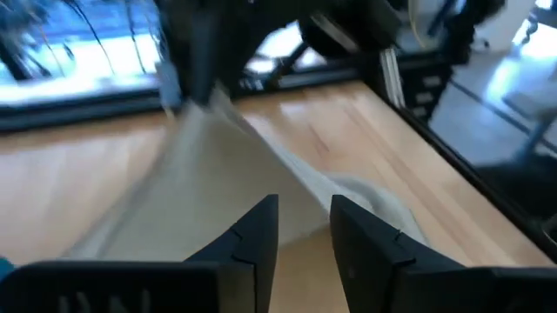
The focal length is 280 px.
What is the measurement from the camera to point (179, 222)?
325mm

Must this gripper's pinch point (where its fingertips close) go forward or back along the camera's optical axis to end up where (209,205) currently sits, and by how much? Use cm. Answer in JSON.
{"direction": "forward", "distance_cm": 22.5}

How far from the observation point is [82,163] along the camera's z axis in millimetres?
413

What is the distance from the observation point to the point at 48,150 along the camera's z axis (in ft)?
1.413

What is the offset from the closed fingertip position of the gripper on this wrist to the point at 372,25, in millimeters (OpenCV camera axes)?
(46, -101, 62)

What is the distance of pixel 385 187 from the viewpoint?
39.6 centimetres

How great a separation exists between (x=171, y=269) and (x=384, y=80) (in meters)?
0.598

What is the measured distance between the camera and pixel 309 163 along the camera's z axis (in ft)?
1.392

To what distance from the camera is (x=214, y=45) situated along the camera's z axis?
0.132 meters

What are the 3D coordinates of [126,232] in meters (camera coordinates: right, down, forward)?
(-0.179, 0.085, 0.325)

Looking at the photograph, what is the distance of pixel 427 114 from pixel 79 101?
30.21 inches

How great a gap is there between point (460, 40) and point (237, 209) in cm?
63.4

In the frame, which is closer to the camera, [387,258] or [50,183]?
[387,258]

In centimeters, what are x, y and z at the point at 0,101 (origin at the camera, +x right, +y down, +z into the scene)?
(-49.6, -10.3, 49.4)

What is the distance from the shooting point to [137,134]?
0.465m

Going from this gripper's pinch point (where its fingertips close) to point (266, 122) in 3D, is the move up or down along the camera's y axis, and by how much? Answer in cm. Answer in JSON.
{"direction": "up", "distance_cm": 8.4}

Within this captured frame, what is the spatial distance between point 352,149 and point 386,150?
0.185ft

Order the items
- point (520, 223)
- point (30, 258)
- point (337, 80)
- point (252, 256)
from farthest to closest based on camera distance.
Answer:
point (337, 80) > point (520, 223) > point (30, 258) > point (252, 256)

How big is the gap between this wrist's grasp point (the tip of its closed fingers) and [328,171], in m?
0.308

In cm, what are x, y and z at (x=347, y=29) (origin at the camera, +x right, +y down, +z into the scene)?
(4.4, -8.5, 18.4)

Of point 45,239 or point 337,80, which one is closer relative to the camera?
point 45,239

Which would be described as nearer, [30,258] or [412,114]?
[30,258]

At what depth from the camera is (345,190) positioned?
366mm

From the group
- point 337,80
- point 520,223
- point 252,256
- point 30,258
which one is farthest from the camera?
point 337,80

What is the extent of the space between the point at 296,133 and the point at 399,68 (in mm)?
308

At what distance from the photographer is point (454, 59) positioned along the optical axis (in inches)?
25.61

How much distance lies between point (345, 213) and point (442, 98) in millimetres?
736
